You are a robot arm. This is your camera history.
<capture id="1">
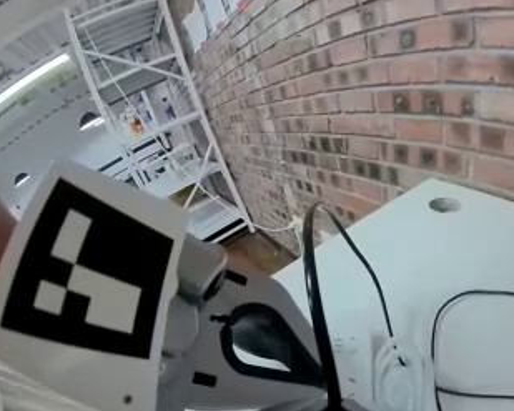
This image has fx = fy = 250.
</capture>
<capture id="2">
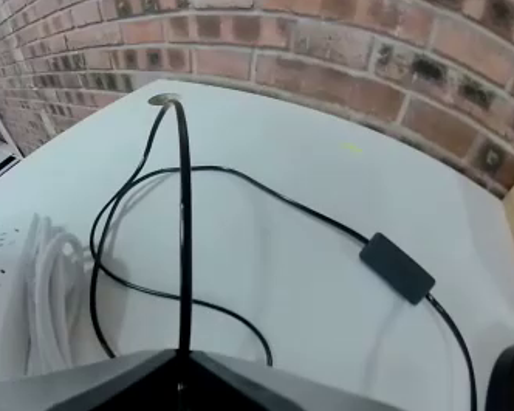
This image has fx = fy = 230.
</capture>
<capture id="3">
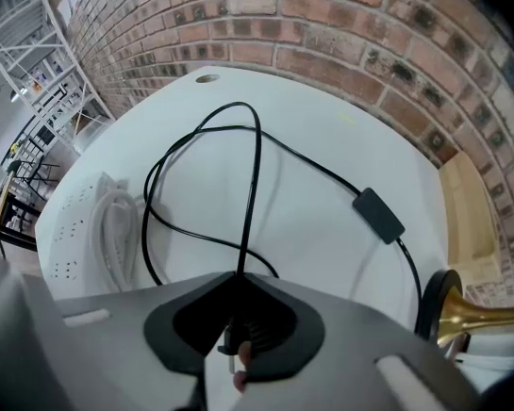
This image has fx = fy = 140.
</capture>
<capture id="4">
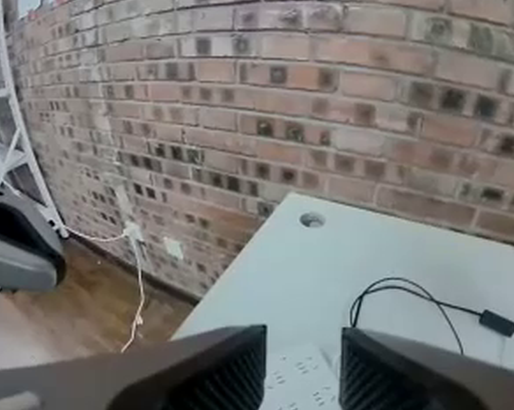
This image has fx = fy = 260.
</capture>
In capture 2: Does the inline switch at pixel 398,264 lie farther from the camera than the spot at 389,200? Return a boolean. false
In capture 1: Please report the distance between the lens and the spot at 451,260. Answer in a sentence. Seen from the camera, the spot at 451,260 lies at a depth of 25.8 cm.
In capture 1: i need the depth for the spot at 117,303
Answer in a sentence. The spot at 117,303 lies at roughly 8.5 cm from the camera.
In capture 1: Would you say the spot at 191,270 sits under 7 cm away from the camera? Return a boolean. false
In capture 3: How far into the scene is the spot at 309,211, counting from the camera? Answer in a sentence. Seen from the camera, the spot at 309,211 lies at a depth of 13.6 cm.
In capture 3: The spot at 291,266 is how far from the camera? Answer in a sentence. The distance from the camera to the spot at 291,266 comes out to 11.5 cm.
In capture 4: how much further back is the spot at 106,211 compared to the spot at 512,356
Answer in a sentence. Along the optical axis, the spot at 106,211 is offset behind the spot at 512,356 by 100.0 cm.
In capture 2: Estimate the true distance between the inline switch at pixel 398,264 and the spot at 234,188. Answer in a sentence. The spot at 234,188 lies at a distance from the inline switch at pixel 398,264 of about 15.6 cm.
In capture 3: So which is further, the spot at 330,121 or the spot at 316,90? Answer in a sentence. Seen from the camera, of the spot at 330,121 and the spot at 316,90 the further one is the spot at 316,90.
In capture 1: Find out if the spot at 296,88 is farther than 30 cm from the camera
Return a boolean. true
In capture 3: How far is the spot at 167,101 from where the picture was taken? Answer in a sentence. Measured from the camera, the spot at 167,101 is 21.1 cm away.
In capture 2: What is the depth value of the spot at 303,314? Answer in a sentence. The z-distance from the camera to the spot at 303,314 is 15.6 cm.
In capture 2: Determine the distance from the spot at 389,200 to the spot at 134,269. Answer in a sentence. The Euclidean distance from the spot at 389,200 to the spot at 134,269 measures 26.3 cm.
